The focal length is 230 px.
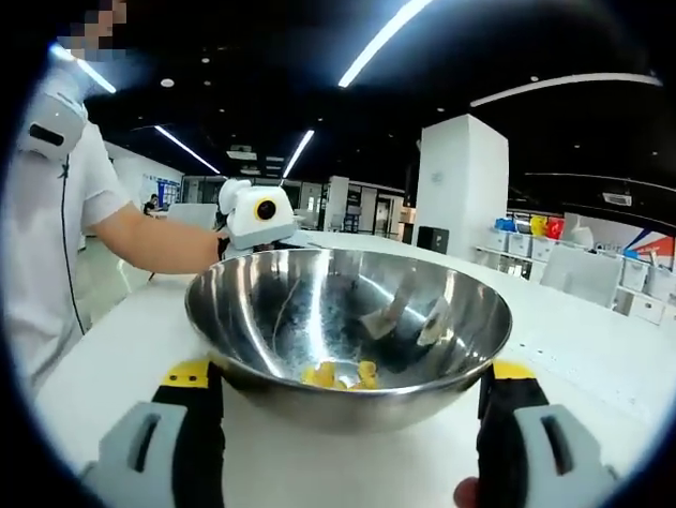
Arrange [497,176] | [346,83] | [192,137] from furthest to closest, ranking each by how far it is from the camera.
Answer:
[192,137] > [497,176] > [346,83]

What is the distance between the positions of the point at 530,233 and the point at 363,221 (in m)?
4.498

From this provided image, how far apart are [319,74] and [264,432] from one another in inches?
129.70

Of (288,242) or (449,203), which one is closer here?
(288,242)

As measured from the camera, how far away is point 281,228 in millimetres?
255

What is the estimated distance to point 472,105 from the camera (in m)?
2.149

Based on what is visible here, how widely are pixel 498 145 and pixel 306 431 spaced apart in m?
3.655

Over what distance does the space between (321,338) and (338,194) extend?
5886 mm

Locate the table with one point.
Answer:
(114, 350)

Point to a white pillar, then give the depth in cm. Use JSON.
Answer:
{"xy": [462, 179], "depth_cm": 236.2}

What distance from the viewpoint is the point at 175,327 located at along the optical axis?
0.734ft

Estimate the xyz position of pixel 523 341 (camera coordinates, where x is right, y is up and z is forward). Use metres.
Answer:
(0.288, -0.138, 0.246)

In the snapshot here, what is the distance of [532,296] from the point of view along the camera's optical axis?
0.472 m

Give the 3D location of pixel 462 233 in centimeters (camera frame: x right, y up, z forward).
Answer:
(144.5, 24.6, 235.5)

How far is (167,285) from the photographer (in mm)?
343

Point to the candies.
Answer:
(327, 375)

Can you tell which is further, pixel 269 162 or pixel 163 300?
pixel 269 162

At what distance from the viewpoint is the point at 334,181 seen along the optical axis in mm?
5784

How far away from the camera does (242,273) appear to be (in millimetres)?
171

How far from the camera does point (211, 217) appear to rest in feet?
3.504
